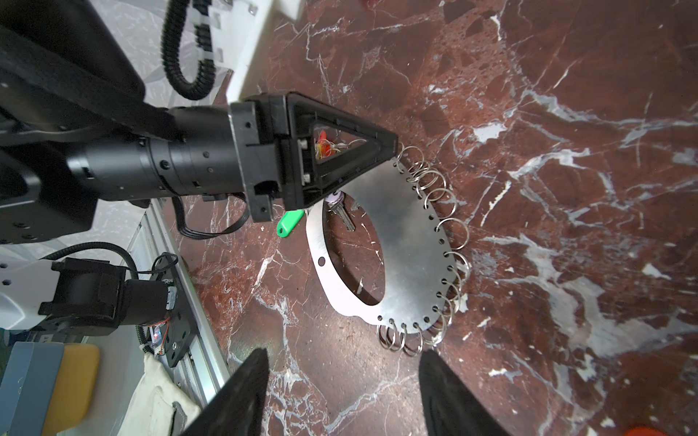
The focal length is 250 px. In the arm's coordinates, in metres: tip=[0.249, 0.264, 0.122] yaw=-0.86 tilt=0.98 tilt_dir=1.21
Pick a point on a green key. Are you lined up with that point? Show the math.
Green key: pixel (290, 222)
Spot straight below the gripper: (426, 338)
Error right in the image ≈ -0.143 m
Error up in the image ≈ 0.114 m
Image right, in the arm's axes = (cos(yaw), sin(yaw)) = (cos(-0.86), sin(-0.86)) = (0.652, -0.758)
Image up, in the arm's axes = (-sin(yaw), cos(yaw)) = (0.758, 0.652)
Move = error right × image right + error up × image up = -0.143 × (0.652, -0.758) + 0.114 × (0.758, 0.652) = (-0.007, 0.183) m
New position = tip + move = (0.249, 0.264) + (-0.007, 0.183) = (0.242, 0.447) m
Distance to move = √((-0.007)² + 0.183²) = 0.183 m
Lined up (within 0.02 m)? 0.183 ≥ 0.02, so no
